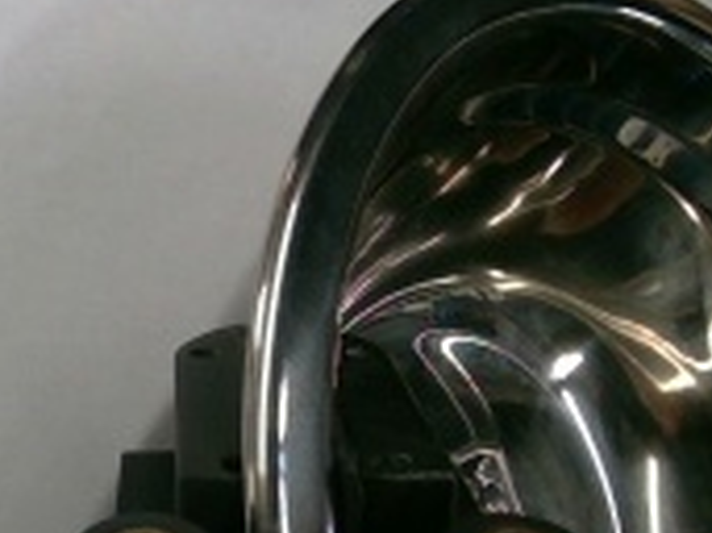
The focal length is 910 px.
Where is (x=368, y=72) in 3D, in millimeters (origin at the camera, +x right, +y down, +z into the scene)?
(1, -20, 96)

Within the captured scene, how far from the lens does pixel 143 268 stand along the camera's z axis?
0.127 meters

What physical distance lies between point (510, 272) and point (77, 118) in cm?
8.3

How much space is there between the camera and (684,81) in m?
0.163

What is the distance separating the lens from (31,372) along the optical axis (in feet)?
0.372

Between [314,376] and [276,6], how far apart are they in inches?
3.62

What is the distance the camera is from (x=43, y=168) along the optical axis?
123 mm

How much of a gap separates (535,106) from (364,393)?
76mm

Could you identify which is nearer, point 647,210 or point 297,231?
point 297,231

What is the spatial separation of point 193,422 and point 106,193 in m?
0.052

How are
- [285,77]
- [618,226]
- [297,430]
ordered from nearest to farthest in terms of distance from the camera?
[297,430], [285,77], [618,226]

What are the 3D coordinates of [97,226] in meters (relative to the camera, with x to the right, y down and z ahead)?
(-0.037, -0.006, 0.125)

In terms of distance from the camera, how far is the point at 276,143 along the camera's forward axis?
0.147m

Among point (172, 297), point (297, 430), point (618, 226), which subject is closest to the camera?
point (297, 430)

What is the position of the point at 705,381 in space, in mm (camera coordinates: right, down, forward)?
(63, 22, 179)

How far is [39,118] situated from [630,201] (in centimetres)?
10.7

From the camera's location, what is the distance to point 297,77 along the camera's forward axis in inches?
6.03

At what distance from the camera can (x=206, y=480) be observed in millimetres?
78

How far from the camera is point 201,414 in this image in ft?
0.290

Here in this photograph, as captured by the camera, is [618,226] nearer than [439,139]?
No

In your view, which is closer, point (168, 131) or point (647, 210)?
point (168, 131)

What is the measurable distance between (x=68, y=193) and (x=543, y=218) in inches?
3.42

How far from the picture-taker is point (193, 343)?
124mm
